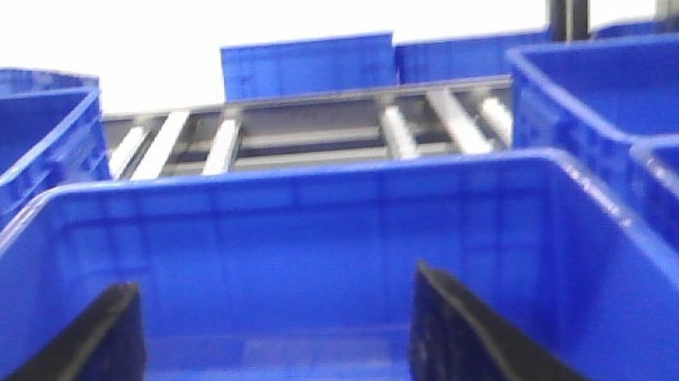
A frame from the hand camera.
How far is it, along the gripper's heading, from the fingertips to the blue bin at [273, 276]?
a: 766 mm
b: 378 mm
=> b
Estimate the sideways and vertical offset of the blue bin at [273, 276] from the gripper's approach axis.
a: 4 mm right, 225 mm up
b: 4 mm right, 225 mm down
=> b
